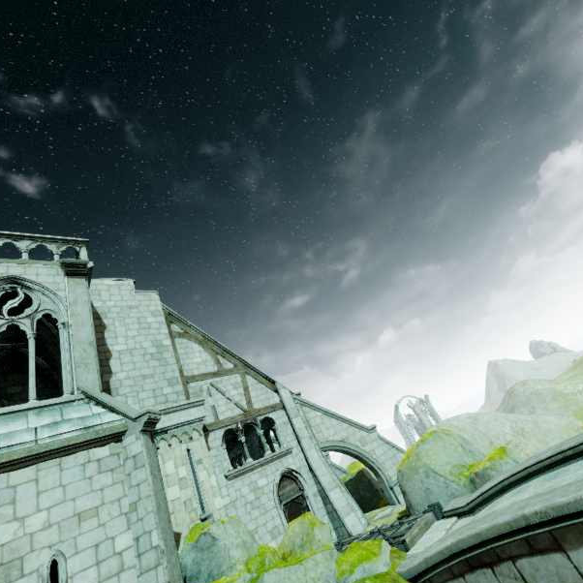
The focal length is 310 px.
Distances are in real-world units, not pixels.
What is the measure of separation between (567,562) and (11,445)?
1093cm

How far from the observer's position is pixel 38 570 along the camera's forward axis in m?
5.91

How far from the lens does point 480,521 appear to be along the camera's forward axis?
5757 mm

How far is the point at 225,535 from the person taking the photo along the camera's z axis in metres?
7.94

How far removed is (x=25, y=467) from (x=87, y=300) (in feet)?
17.4

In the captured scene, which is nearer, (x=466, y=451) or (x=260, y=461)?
(x=466, y=451)

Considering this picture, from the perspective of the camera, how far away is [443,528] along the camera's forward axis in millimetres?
8458

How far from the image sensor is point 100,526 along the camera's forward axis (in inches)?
265

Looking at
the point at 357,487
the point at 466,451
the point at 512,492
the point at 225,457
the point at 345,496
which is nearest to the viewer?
the point at 512,492

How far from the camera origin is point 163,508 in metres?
7.34

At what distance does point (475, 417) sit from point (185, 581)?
44037 millimetres

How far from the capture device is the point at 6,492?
6382mm

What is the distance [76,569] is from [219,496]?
5.50 meters

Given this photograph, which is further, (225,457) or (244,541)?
(225,457)

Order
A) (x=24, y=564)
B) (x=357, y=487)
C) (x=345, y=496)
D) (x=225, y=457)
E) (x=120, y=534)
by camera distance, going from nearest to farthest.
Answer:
1. (x=24, y=564)
2. (x=120, y=534)
3. (x=225, y=457)
4. (x=345, y=496)
5. (x=357, y=487)

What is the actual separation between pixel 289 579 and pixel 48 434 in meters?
6.36

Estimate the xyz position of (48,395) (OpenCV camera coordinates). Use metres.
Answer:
(-10.65, 4.62, 13.81)

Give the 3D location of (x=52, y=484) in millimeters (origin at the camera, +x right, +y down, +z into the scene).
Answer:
(-5173, 4212, 6789)

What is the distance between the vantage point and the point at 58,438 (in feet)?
23.6

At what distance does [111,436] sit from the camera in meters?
7.78

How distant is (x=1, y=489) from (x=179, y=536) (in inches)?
220

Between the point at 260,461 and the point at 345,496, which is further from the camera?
the point at 345,496

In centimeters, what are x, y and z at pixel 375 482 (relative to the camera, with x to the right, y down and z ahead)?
(509, 1166, 1854)
